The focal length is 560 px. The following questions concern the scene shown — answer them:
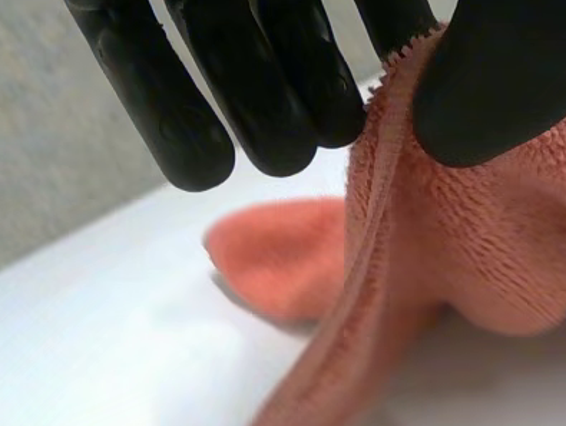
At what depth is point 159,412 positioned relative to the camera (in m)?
0.348

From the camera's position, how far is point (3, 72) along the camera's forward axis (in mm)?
623

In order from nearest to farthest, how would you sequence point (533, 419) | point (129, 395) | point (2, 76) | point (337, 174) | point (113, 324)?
point (533, 419)
point (129, 395)
point (113, 324)
point (337, 174)
point (2, 76)

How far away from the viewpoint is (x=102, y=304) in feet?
1.617

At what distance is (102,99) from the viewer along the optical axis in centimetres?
66.4

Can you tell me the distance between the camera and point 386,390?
28.1cm

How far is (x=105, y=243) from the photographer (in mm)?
620

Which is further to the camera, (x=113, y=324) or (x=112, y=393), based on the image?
(x=113, y=324)

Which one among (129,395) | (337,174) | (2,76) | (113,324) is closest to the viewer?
(129,395)

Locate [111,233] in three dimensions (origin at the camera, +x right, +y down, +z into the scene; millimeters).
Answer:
(-186, 21, 639)

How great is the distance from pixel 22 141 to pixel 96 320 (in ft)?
0.912

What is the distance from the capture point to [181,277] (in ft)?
1.570

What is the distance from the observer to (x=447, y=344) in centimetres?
28.9

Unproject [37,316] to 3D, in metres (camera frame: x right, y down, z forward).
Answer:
(-0.214, 0.090, 0.524)

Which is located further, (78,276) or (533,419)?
(78,276)

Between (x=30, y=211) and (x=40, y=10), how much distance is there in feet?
0.731

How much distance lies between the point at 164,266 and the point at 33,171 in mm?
251

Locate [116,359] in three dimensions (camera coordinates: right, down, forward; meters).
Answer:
(-0.115, 0.101, 0.413)

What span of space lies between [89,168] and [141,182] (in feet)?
0.198

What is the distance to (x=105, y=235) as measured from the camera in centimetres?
63.8

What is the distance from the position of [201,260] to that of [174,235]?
0.258ft

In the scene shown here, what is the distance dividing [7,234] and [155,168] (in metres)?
0.177

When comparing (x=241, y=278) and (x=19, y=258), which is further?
(x=19, y=258)
